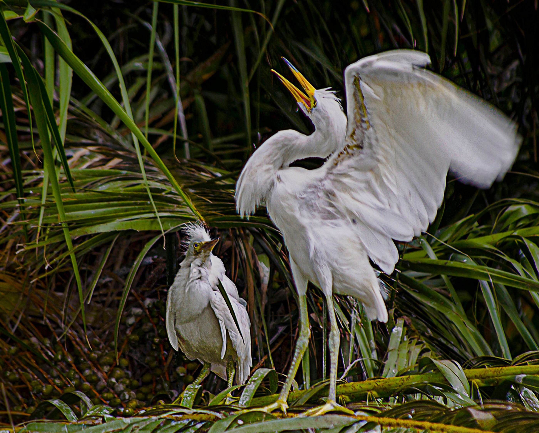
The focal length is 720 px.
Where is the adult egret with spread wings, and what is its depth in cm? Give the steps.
Pixel: (370, 178)
Edge pixels: (265, 407), (440, 76)
Apparent size = √((440 − 265)² + (407 − 76)²) = 374 px
Physical size ≈ 52.7 cm
Distance = focal length × physical size / apparent size = 720 × 52.7 / 374 = 101.5 cm
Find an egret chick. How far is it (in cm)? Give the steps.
Pixel: (208, 313)
Edge pixels: (188, 225), (229, 385)
Apparent size = √((229 − 188)² + (385 − 225)²) = 165 px
Physical size ≈ 25.6 cm
Distance = focal length × physical size / apparent size = 720 × 25.6 / 165 = 111.7 cm
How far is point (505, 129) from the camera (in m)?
0.970
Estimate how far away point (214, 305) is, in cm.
110.0
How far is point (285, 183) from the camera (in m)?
1.024
